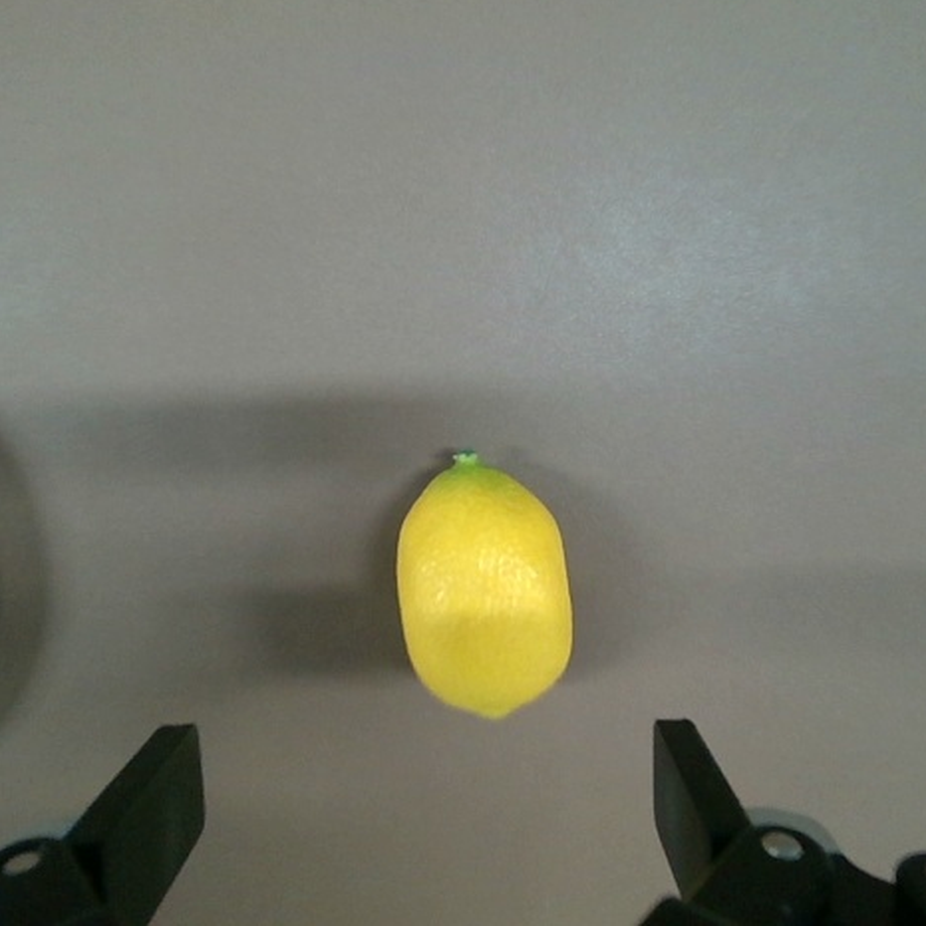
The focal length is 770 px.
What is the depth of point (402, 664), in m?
0.312
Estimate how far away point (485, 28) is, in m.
0.275
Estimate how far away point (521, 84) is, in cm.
27.7
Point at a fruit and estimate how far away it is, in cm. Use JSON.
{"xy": [483, 591], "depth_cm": 24.7}
